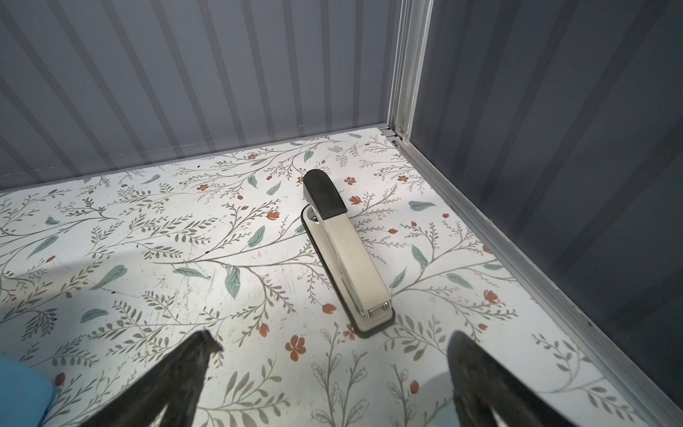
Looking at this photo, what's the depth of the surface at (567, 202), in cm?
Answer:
roughly 23.5 cm
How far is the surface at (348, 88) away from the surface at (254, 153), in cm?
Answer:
roughly 20.7 cm
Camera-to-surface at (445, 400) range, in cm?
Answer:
roughly 16.3 cm
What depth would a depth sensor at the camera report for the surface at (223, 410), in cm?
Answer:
roughly 16.6 cm
